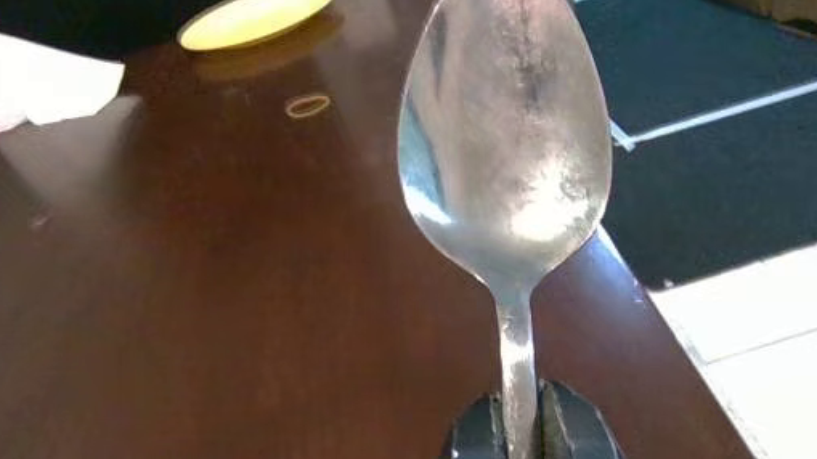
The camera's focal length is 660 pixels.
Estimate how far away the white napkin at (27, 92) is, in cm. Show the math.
Physical size ≈ 8.4 cm
Endpoints: (20, 122), (39, 46)
Size in pixels = √((39 - 20)² + (122 - 46)²) = 78 px
Distance from the camera = focal length × physical size / size in pixels = 660 × 8.4 / 78 = 71.1 cm
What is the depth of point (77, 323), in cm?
35.1
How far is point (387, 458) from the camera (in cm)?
23.2
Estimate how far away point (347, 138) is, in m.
0.463
